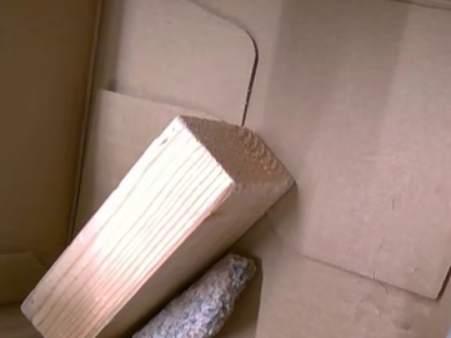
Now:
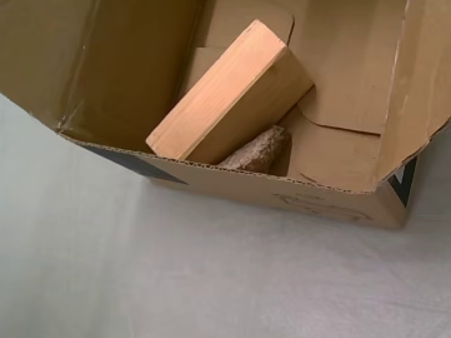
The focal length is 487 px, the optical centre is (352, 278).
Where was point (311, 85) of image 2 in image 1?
[290, 186]
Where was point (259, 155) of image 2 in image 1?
[206, 331]
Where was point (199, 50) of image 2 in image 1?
[106, 96]
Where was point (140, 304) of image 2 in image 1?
out of view
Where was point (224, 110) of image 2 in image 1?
[135, 285]
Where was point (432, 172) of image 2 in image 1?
out of view
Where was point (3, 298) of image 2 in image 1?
out of view
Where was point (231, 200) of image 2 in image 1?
out of view
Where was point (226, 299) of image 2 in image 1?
out of view
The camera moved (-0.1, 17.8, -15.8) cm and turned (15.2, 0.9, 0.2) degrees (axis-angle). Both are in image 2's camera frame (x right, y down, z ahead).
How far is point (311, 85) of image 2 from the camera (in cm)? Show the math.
Match in image 1: (290, 186)
Lens distortion: small
Corrected for the turn = (290, 186) rotated by (-15.2, -0.9, -0.2) degrees = (283, 317)
Shift in y = 317 − 85 = 232 px
Pixels from centre = 317 − 278 = 39 px
Depth = (focal length × move down − pixels from centre × move ahead) / shift = (487 × 17.8 − 39 × (-15.8)) / 232 = (8668.6 − (-616.2)) / 232 = 9284.8 / 232 = 40.0 cm
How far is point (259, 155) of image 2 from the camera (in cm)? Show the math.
Match in image 1: (206, 331)
Lens distortion: small
Corrected for the turn = (206, 331) rotated by (-15.2, -0.9, -0.2) degrees = (188, 470)
Shift in y = 470 − 155 = 315 px
Pixels from centre = 470 − 278 = 192 px
Depth = (focal length × move down − pixels from centre × move ahead) / shift = (487 × 17.8 − 192 × (-15.8)) / 315 = (8668.6 − (-3033.6)) / 315 = 11702.2 / 315 = 37.1 cm
